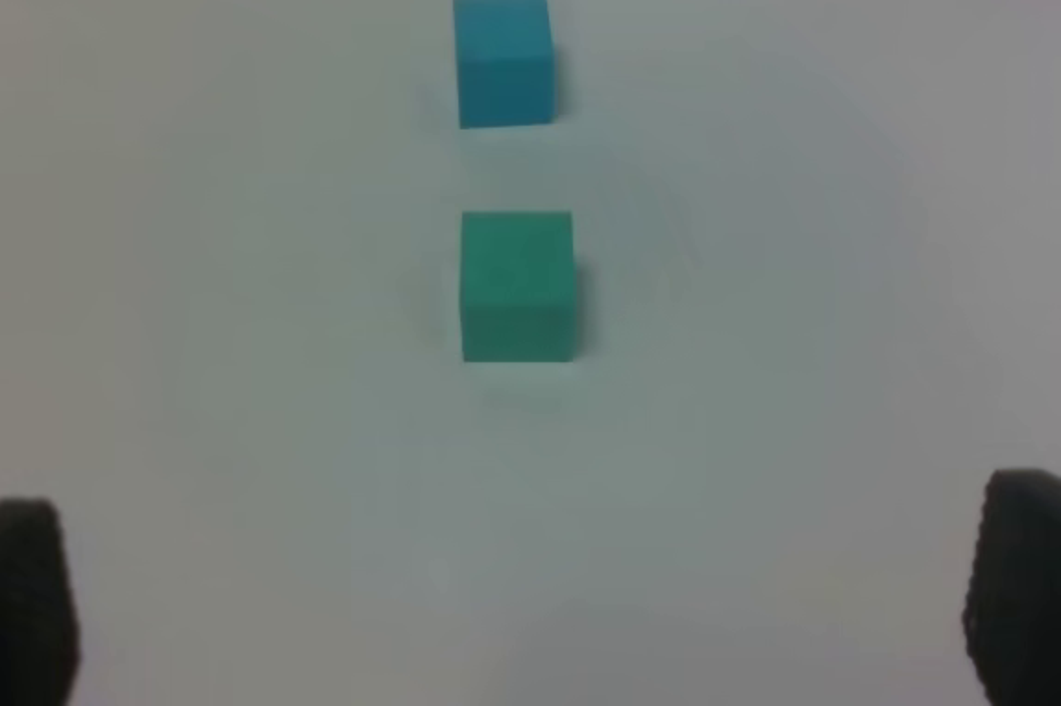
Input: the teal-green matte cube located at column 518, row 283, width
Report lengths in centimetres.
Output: 4.0cm wide.
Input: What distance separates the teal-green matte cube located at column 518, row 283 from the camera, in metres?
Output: About 0.390m.
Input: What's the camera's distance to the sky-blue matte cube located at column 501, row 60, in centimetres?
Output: Approximately 45.6cm.
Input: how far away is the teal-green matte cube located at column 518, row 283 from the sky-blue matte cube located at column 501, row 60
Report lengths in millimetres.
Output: Estimated: 111mm.
